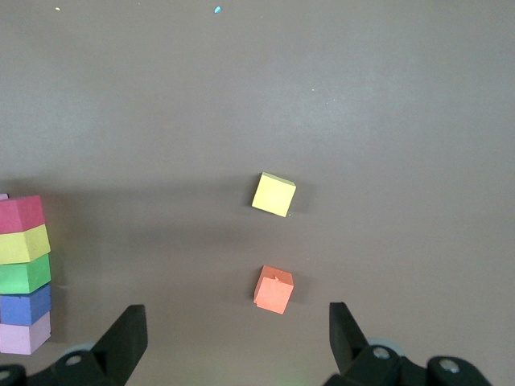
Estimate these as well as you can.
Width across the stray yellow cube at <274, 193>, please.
about 60 mm
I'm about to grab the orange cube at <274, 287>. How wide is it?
about 63 mm
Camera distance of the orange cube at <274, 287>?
about 574 mm
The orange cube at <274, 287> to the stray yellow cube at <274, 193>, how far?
about 176 mm
